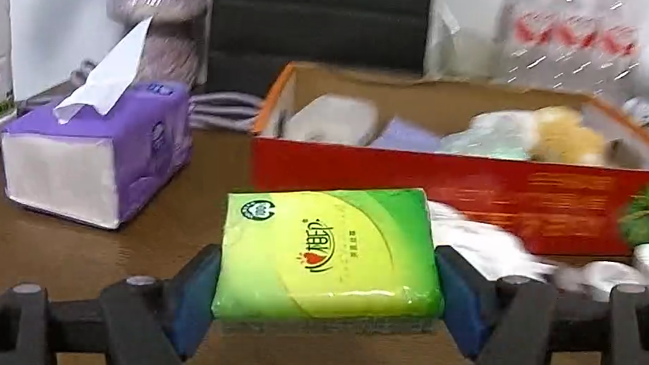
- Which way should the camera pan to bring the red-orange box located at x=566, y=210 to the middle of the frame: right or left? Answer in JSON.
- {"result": "right"}
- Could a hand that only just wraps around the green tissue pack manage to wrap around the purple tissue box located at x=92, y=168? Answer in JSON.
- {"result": "no"}
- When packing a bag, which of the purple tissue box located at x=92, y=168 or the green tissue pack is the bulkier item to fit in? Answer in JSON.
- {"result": "the purple tissue box"}
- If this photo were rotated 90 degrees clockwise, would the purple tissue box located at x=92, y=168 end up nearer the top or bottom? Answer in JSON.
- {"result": "top"}
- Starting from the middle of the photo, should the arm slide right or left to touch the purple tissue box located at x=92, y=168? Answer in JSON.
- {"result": "left"}
